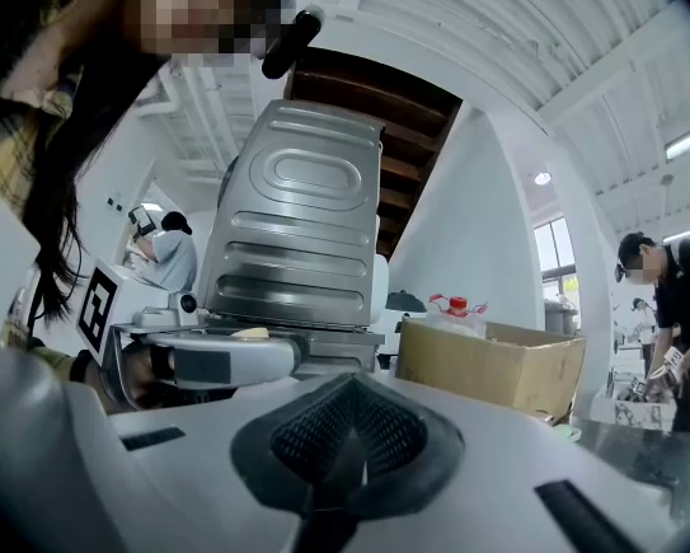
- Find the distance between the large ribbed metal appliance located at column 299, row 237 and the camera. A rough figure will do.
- 20 in.
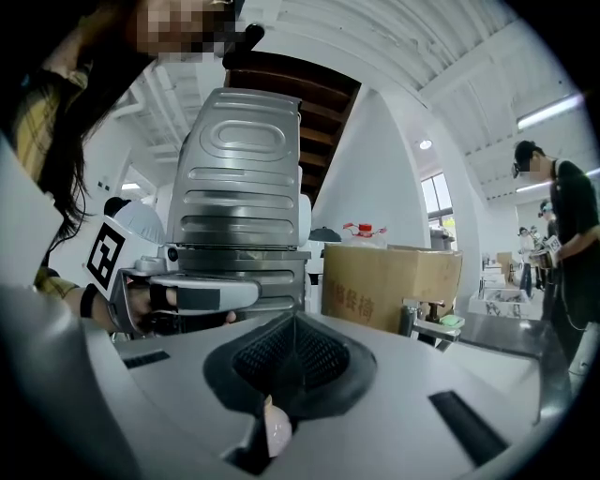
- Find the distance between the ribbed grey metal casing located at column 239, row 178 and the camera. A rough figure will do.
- 18 in.
